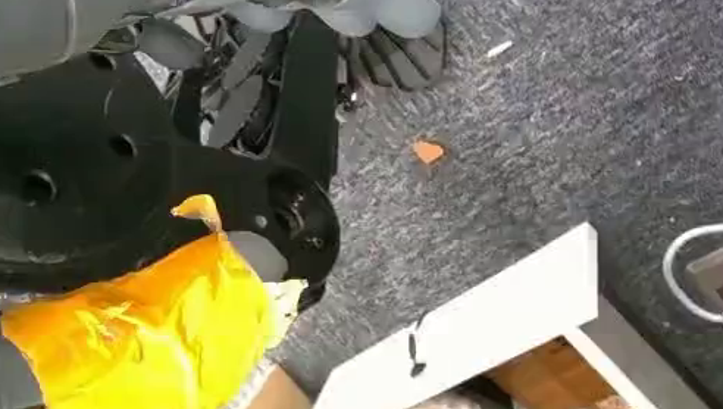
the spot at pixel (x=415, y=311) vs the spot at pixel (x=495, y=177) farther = The spot at pixel (x=415, y=311).
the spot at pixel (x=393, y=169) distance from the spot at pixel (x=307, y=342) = 27.7 centimetres.
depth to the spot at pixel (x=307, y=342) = 80.7 centimetres.
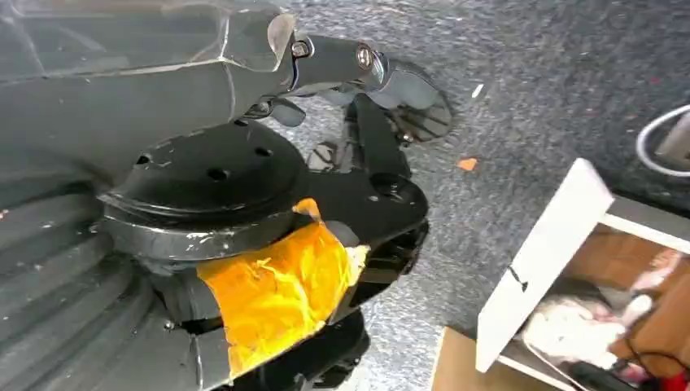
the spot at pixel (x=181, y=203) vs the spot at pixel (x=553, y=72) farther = The spot at pixel (x=553, y=72).
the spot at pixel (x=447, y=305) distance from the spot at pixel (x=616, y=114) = 46.1 centimetres.
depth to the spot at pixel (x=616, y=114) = 48.8 centimetres.
